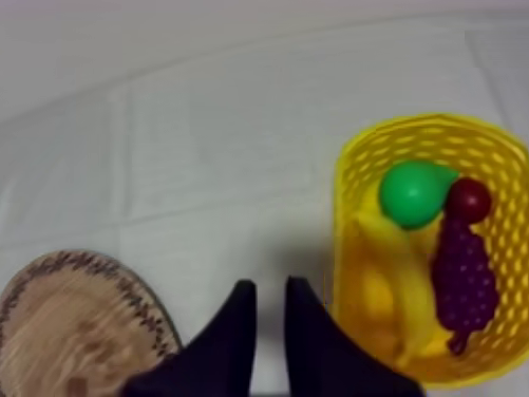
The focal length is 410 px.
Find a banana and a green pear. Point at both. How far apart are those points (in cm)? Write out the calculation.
Banana: pixel (415, 287), depth ≈ 37.5 cm
Green pear: pixel (413, 192), depth ≈ 36.6 cm
Difference across the image ≈ 9.1 cm
Depth difference = 37.5 - 36.6 = 0.9 cm
Straight-line distance = sqrt(difference across the image^2 + depth difference^2) = sqrt(9.1^2 + 0.9^2) = 9.1 cm
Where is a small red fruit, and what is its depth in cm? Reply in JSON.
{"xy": [468, 199], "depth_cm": 36.5}
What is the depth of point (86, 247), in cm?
45.2
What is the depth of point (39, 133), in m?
0.51
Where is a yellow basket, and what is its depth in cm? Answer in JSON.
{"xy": [525, 211], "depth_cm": 32.7}
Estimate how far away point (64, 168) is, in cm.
48.8
